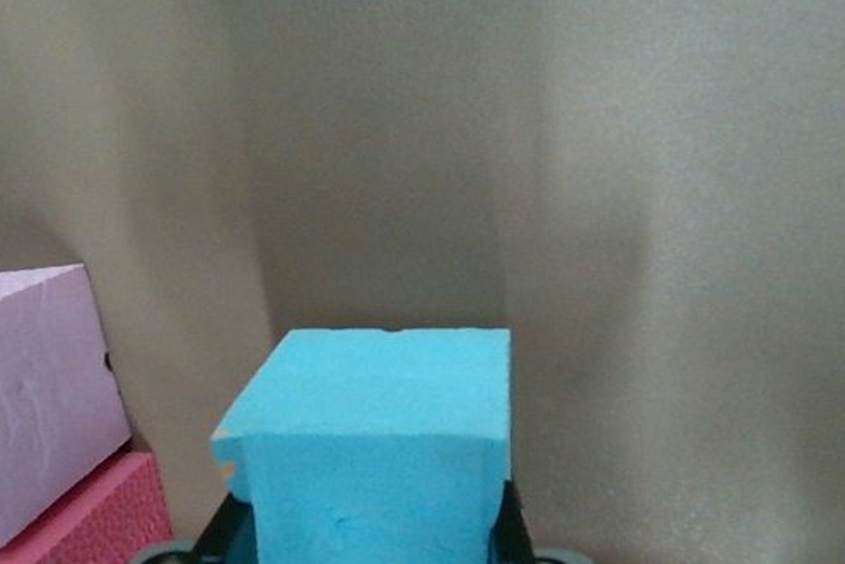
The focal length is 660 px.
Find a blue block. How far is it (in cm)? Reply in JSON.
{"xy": [364, 443], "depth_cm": 12.9}
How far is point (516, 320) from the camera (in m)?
0.184
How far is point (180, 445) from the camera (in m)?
0.221
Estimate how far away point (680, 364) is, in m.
0.177
